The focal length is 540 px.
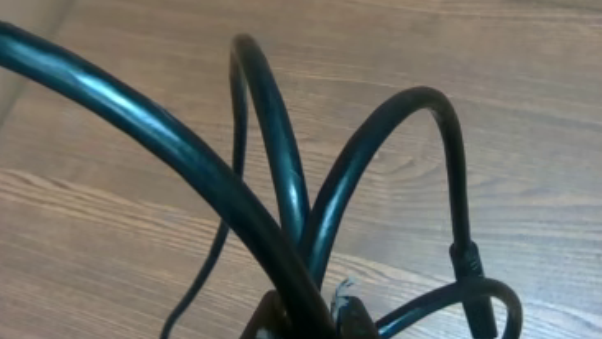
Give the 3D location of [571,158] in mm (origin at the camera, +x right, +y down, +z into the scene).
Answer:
(299, -12, 577)

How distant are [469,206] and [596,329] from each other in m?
0.165

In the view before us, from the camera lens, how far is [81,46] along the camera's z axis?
28.50 inches

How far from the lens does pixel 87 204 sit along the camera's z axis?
628mm

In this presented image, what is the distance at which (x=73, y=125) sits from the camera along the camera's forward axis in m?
0.675

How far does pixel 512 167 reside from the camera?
0.581m

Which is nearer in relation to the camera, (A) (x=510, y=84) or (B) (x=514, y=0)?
(A) (x=510, y=84)

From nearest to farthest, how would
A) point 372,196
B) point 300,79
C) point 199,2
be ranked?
point 372,196, point 300,79, point 199,2

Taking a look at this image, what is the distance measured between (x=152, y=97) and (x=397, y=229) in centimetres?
34.5

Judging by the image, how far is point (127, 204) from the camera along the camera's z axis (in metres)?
0.621

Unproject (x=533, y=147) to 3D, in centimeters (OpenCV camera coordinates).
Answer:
(26.1, -2.5, 58.8)

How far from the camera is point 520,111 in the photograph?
0.607m

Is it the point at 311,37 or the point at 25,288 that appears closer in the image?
the point at 25,288

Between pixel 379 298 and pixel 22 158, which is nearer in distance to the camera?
pixel 379 298

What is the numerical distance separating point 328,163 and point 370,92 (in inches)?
4.15

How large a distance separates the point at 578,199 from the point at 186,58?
497 mm

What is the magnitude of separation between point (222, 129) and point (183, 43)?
0.146 metres

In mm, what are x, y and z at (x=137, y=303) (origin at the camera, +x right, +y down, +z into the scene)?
(-170, 139, 575)

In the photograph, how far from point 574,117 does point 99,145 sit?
562 mm

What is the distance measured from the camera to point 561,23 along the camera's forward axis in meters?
0.647

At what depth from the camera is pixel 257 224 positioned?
81 millimetres

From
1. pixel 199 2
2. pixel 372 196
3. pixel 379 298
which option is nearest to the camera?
pixel 379 298

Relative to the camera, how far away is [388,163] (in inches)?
23.66
